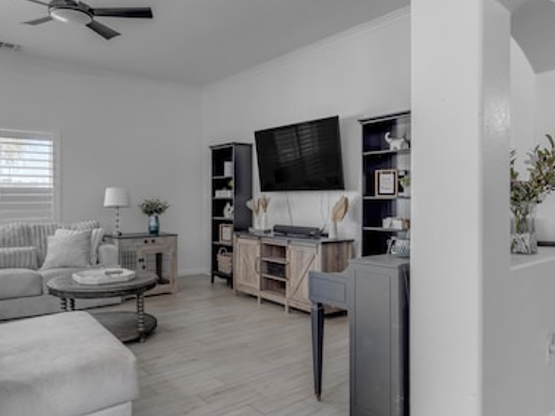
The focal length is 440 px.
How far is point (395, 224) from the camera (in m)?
4.234
